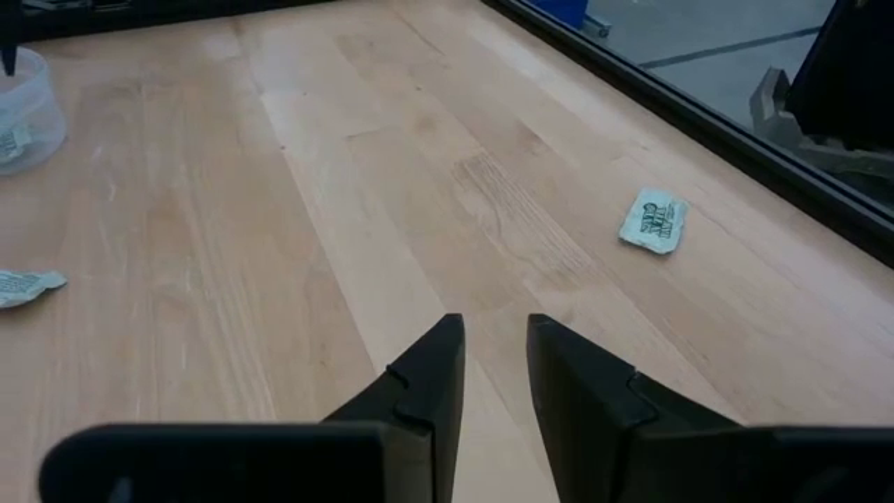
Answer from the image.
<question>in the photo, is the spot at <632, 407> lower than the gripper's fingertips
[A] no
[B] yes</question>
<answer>[B] yes</answer>
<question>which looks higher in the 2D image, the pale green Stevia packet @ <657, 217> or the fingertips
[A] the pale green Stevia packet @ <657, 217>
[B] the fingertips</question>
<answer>[A] the pale green Stevia packet @ <657, 217></answer>
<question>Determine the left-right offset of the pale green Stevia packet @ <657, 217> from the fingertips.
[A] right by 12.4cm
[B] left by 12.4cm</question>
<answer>[A] right by 12.4cm</answer>
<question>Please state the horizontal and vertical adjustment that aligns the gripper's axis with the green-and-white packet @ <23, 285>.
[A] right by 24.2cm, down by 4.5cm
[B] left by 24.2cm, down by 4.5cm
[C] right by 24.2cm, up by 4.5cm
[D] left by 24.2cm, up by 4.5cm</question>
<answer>[B] left by 24.2cm, down by 4.5cm</answer>
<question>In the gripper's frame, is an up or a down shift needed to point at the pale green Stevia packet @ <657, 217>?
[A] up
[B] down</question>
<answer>[B] down</answer>
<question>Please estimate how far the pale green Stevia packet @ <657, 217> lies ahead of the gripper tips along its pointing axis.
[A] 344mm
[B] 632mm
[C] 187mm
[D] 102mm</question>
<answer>[C] 187mm</answer>
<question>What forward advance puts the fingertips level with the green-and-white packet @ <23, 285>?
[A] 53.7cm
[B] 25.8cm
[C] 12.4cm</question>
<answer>[C] 12.4cm</answer>
